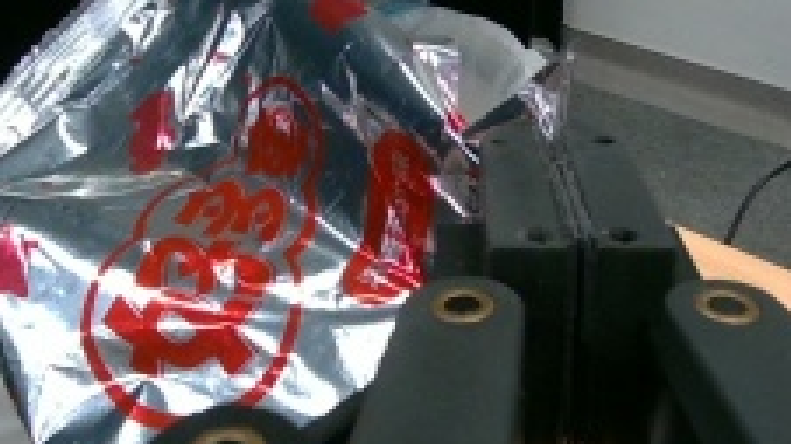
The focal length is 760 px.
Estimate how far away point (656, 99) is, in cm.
195.1
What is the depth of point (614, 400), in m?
0.083
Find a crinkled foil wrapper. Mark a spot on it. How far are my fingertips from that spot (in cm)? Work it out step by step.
Where the fingertips would meet: pixel (542, 183), depth: about 11.2 cm
Crinkled foil wrapper: pixel (180, 201), depth: about 14.2 cm
Ahead = object depth - fingertip depth = 14.2 - 11.2 = 3.0 cm
Right of the fingertips: about -6.5 cm
Down from the fingertips: about 0.5 cm
Total distance = sqrt(ahead^2 + right^2 + down^2) = sqrt(3.0^2 + (-6.5)^2 + 0.5^2) = 7.2 cm
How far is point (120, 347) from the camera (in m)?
0.115
